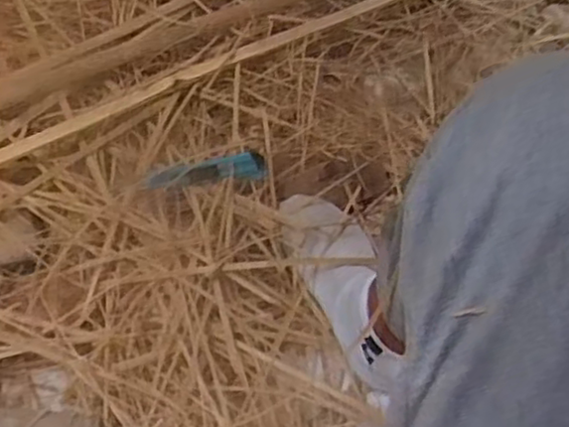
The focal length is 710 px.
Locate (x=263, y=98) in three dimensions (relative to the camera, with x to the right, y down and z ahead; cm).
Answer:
(-2.7, -14.8, 91.1)

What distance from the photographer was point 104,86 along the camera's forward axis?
90.6cm

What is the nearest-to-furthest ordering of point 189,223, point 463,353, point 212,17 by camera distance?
point 463,353 < point 189,223 < point 212,17

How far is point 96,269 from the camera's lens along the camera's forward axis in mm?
804

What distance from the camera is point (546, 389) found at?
373 millimetres

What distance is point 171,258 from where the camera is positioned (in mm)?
784

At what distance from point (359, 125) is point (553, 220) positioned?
54.6cm

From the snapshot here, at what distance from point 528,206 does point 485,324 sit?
0.228 ft

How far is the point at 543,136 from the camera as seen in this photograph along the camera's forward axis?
38.5 cm

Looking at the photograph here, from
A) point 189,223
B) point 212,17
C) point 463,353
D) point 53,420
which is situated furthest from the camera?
point 212,17

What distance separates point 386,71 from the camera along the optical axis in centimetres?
96.4

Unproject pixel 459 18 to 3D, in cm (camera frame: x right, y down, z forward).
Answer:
(24.3, -27.2, 98.2)

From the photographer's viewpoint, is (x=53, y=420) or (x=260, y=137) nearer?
(x=53, y=420)

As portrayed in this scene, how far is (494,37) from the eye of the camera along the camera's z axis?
0.970m

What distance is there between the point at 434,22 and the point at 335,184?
0.296 metres

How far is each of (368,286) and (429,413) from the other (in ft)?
0.987

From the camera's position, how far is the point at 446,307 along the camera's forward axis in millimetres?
411

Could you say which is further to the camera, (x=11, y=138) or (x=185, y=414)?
(x=11, y=138)

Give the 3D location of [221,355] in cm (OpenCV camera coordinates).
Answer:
(-6.7, 15.1, 75.9)

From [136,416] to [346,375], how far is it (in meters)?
0.232

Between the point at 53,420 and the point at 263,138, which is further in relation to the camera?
the point at 263,138

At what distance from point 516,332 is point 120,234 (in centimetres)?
53.1

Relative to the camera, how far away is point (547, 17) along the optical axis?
3.139 feet
